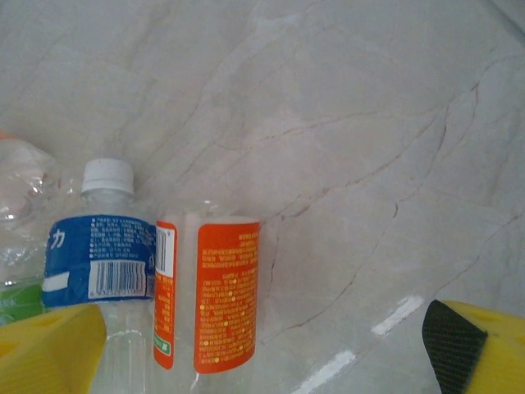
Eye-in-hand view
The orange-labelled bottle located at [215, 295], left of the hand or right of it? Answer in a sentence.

In the photo, the orange-labelled bottle located at [215, 295] is found to the left of the gripper.

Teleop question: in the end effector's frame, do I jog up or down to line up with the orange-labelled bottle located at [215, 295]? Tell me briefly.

It's down in the gripper's frame.

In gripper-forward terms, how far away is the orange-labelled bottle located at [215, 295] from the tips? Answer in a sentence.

For the fingertips to be even with the orange-labelled bottle located at [215, 295], the arm must advance 0.054m.

